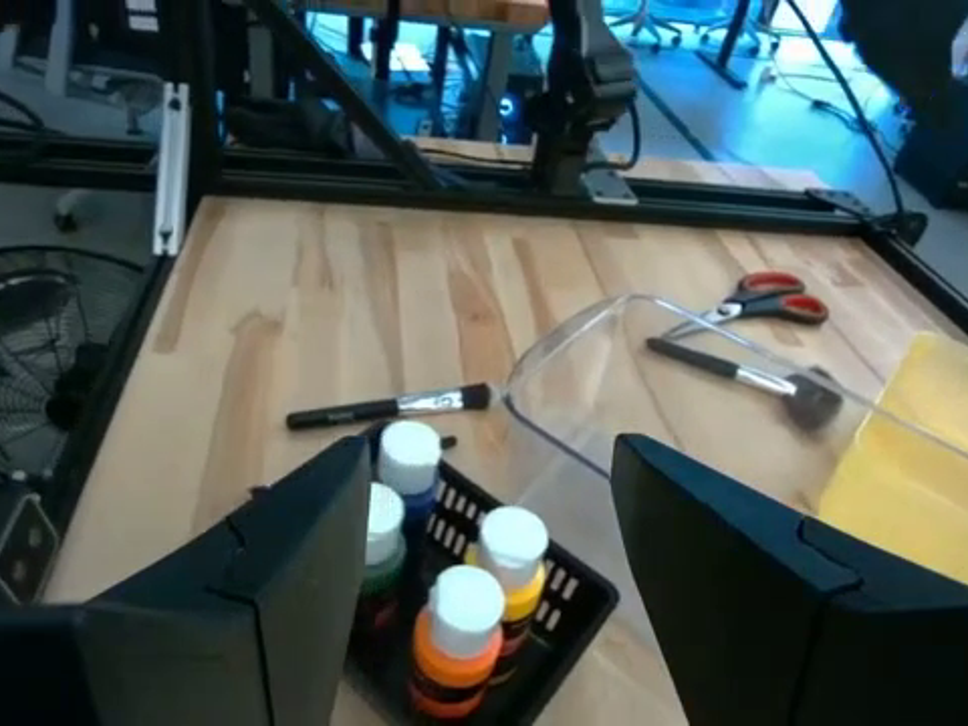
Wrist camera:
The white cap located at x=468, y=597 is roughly 2.6 cm across.
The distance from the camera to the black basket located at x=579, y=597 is 31.3 cm.
